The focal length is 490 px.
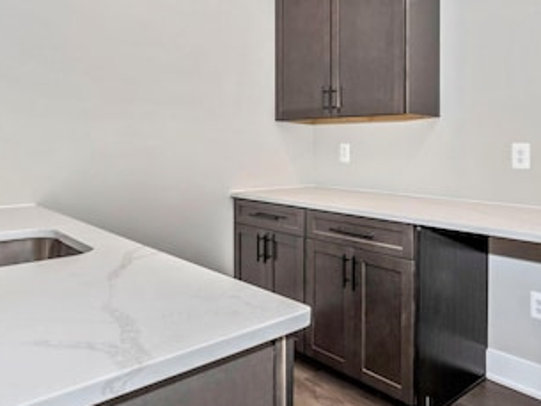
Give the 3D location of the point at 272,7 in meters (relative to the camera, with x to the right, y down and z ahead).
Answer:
(0.03, -1.24, 3.13)

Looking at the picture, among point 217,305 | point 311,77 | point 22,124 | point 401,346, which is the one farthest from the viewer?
point 311,77

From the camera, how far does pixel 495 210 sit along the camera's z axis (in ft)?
6.79

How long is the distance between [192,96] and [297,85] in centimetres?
61

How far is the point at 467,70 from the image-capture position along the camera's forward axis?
2.34 meters

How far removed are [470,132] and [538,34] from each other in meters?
0.56

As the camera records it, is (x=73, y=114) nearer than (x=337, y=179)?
Yes

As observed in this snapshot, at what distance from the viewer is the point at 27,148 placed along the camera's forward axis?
8.04ft

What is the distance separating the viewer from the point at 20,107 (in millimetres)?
2422

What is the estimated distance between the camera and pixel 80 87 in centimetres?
256

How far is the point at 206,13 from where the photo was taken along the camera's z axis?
9.44ft

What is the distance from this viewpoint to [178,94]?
9.30 feet

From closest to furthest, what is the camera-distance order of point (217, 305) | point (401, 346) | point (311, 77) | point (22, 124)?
point (217, 305)
point (401, 346)
point (22, 124)
point (311, 77)

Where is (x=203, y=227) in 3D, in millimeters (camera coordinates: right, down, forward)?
(-355, 135, 3000)

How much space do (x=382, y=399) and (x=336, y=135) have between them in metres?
1.65

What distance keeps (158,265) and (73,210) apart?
1.54 metres

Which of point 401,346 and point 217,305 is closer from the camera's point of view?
point 217,305

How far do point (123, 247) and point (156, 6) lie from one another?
5.73ft

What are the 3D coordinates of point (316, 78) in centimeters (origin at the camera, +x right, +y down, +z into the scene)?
(29, -73, 286)

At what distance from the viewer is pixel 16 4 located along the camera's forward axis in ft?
7.78

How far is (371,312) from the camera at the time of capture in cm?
220

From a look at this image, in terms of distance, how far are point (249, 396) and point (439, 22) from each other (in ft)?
7.51

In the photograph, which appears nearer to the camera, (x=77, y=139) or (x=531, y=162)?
(x=531, y=162)
